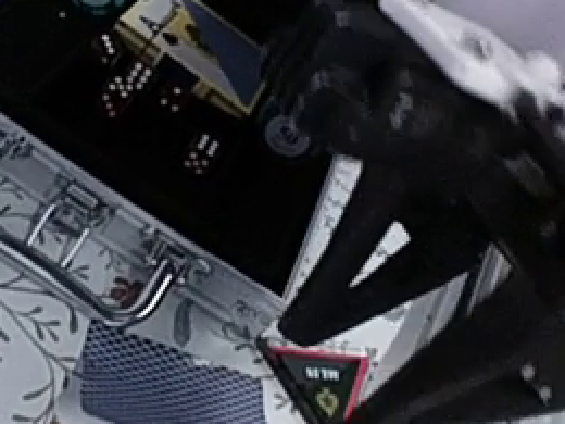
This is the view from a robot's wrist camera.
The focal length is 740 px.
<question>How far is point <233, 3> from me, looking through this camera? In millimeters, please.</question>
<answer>452 mm</answer>
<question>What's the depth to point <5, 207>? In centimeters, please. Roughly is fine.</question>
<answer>31 cm</answer>
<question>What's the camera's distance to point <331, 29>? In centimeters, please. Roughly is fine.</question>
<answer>14 cm</answer>
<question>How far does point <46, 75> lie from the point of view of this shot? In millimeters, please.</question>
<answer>350 mm</answer>
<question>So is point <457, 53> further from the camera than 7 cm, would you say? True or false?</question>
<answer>True</answer>
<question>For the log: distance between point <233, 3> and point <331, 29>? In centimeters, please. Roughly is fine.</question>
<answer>33 cm</answer>
